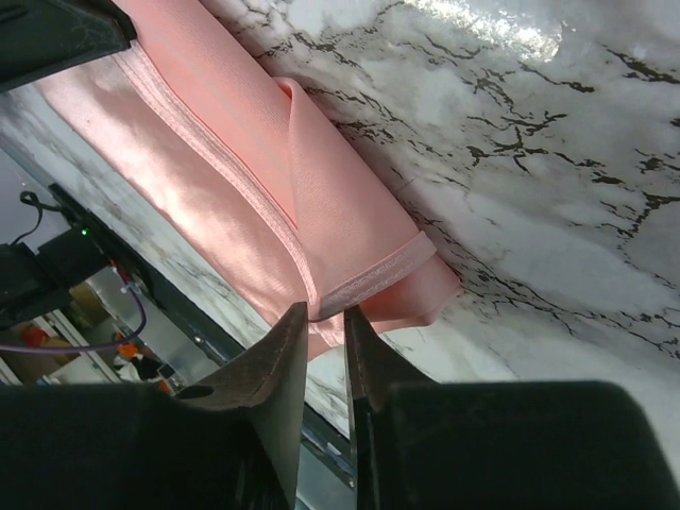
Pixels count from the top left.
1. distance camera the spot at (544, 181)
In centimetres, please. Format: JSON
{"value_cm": 10.3}
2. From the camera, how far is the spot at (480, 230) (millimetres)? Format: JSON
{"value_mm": 126}
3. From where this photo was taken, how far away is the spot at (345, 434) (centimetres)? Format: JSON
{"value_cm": 35.7}
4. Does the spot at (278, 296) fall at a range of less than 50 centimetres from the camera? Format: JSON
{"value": true}
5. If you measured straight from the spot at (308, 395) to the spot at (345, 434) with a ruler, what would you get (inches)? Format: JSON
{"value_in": 1.8}
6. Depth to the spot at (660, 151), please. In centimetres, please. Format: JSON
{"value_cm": 8.3}
